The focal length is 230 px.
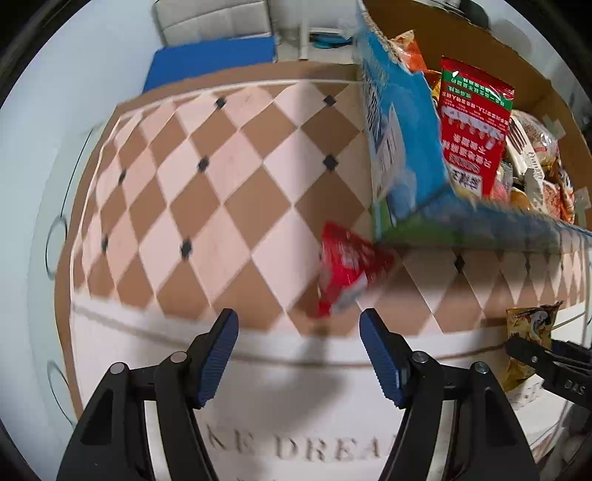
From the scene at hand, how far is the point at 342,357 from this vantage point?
0.153 meters

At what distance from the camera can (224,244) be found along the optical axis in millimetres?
176

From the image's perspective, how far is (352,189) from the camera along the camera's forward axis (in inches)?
7.25

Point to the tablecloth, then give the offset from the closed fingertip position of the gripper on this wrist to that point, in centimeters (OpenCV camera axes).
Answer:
(207, 192), offset (-7.7, -8.5, 5.5)

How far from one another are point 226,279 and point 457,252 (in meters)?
0.191

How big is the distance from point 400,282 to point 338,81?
8.86 inches

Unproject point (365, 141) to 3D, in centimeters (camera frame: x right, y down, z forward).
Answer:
(6.3, -10.2, 19.3)

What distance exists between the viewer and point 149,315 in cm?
17.1

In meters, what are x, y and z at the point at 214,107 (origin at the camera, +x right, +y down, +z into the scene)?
(-0.090, -0.157, 0.207)

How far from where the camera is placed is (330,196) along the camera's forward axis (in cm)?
18.2

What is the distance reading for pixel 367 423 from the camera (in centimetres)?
13.8

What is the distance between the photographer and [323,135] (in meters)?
0.195

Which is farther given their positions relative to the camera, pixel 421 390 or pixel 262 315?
pixel 262 315

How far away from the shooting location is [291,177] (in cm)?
18.5

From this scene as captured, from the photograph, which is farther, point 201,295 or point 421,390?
point 201,295

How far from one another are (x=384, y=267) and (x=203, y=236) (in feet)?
0.470

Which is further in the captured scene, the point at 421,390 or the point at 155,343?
the point at 155,343

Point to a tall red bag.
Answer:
(476, 130)

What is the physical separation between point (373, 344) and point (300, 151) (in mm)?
164
